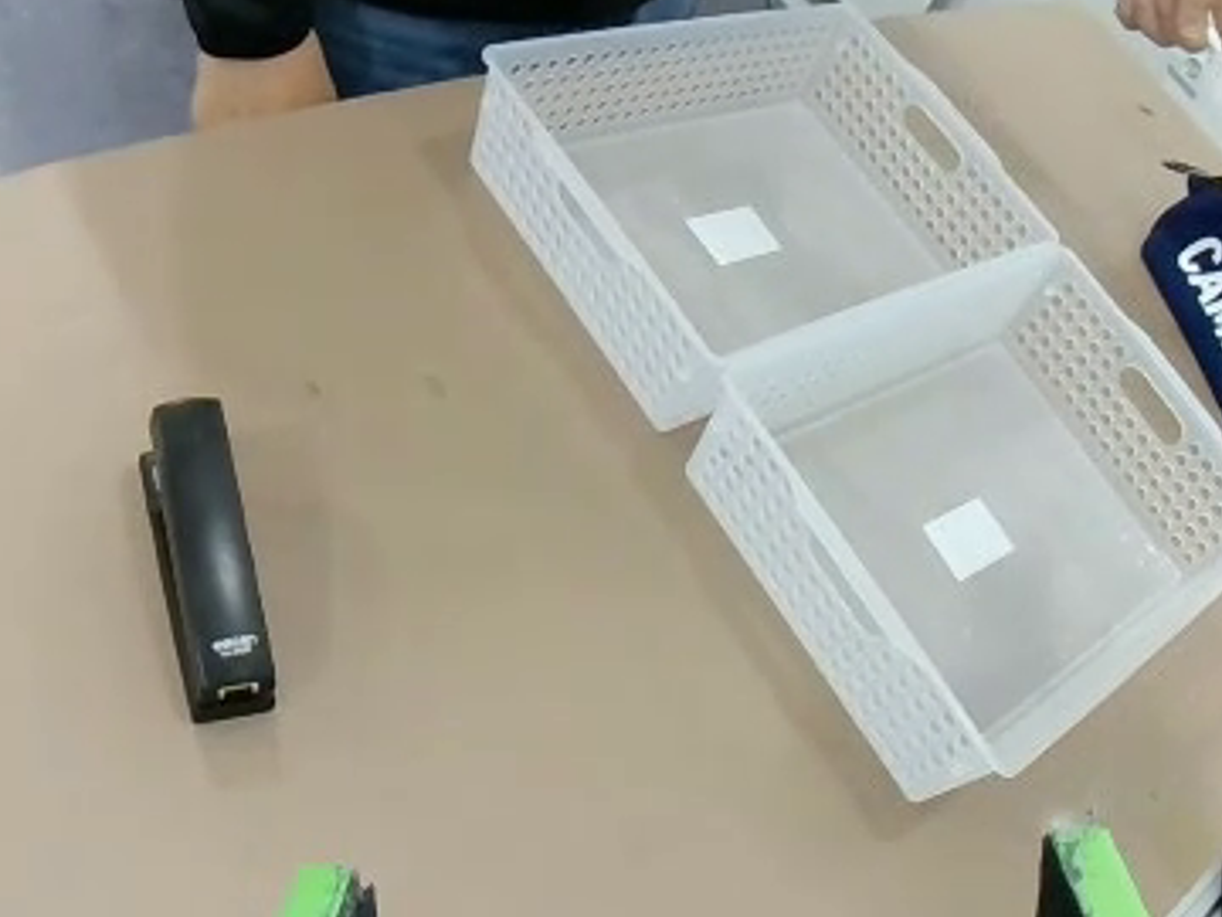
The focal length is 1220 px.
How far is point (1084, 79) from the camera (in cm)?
98.5
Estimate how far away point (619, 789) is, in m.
0.490
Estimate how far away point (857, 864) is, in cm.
51.4
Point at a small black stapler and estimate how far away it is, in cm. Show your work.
Location: (191, 487)
Edge pixels: (173, 402), (237, 715)
Size in the image = √((237 - 173)² + (715 - 402)²) = 319 px
Physical size ≈ 11.9 cm
Distance from the camera = focal length · physical size / size in the image = 1220 · 11.9 / 319 = 45.5 cm
